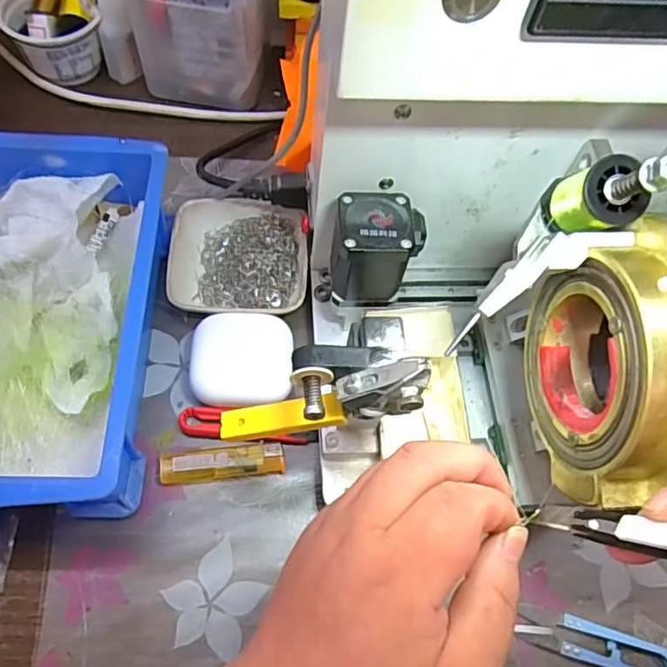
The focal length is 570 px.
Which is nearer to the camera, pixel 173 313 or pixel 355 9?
pixel 355 9

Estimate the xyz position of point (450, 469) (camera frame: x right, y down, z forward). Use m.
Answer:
(0.040, 0.047, 0.198)

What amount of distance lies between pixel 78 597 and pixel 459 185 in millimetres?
329

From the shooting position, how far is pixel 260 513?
35.0cm

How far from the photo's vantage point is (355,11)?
0.706ft

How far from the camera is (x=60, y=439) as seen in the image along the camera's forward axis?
341 millimetres

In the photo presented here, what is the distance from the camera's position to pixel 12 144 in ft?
1.25

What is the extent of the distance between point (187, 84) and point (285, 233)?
7.11 inches

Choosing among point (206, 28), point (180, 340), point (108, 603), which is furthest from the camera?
point (206, 28)

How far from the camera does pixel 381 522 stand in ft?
0.61

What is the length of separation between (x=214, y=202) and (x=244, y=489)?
21.5 cm

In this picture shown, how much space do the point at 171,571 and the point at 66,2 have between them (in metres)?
0.45

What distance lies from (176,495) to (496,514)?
8.77 inches

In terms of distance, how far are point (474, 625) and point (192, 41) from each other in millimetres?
455

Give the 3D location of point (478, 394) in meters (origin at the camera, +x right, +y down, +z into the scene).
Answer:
(0.095, 0.041, 0.379)

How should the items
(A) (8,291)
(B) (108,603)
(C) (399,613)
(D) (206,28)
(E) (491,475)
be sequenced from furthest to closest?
1. (D) (206,28)
2. (A) (8,291)
3. (B) (108,603)
4. (E) (491,475)
5. (C) (399,613)

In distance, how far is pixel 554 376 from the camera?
273mm

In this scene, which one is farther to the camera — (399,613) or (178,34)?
(178,34)

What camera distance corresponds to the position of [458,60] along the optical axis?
0.815 feet

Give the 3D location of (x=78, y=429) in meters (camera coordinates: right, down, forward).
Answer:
(-0.157, 0.059, 0.344)

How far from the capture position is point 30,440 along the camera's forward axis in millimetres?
336

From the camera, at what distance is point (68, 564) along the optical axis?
1.069 feet

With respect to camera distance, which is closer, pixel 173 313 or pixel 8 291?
pixel 8 291
